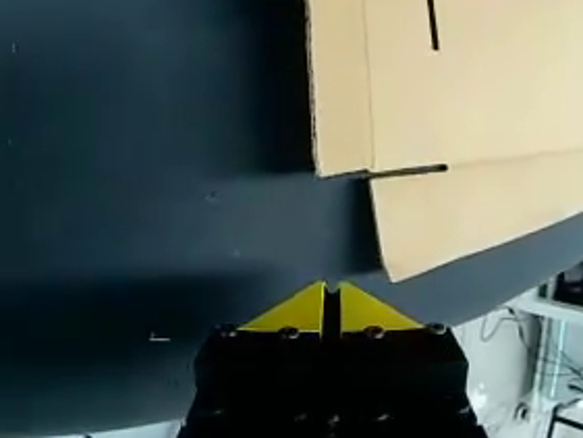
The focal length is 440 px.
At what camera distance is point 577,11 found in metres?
0.22

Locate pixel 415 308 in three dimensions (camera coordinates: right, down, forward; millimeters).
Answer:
(49, 38, 172)

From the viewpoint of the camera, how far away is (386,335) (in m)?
0.09

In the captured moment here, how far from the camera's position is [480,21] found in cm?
17.1

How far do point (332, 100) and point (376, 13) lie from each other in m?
0.05

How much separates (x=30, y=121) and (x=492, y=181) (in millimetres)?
179

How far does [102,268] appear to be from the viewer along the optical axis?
0.11m

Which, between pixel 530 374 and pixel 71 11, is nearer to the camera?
pixel 71 11

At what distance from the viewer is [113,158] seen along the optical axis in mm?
112

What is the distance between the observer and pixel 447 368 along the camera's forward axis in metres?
0.07

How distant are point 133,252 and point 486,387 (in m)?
1.75

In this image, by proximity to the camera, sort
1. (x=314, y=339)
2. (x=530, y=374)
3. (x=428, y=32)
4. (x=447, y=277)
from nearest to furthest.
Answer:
(x=314, y=339), (x=428, y=32), (x=447, y=277), (x=530, y=374)

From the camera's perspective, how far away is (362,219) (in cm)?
15.3

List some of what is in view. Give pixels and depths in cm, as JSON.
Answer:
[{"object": "cardboard", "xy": [472, 36], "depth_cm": 16.9}]

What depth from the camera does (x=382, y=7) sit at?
0.467 feet

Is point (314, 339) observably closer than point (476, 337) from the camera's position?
Yes

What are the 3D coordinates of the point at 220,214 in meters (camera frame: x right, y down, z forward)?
(-0.021, -0.001, 0.129)

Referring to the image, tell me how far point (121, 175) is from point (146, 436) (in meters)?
0.87
